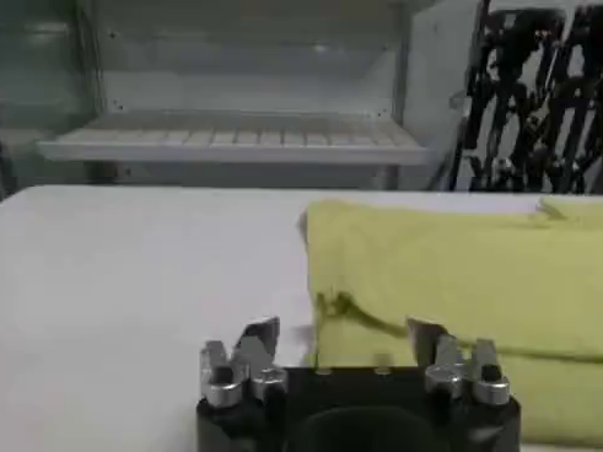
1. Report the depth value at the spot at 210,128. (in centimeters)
107.7 cm
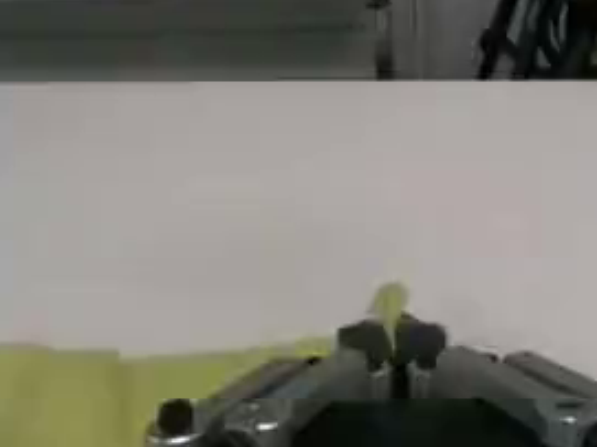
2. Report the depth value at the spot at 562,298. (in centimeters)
23.4 cm
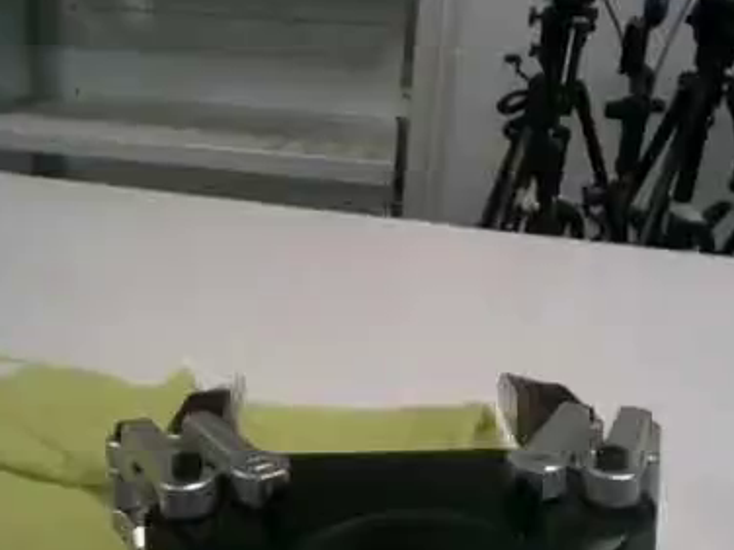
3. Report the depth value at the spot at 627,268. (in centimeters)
56.7 cm
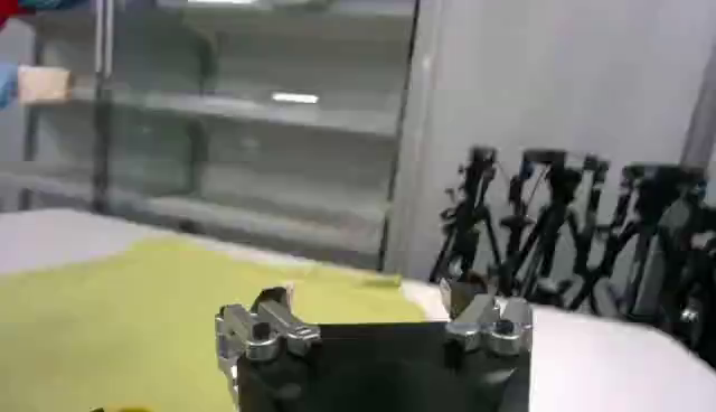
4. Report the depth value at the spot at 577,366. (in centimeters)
34.0 cm
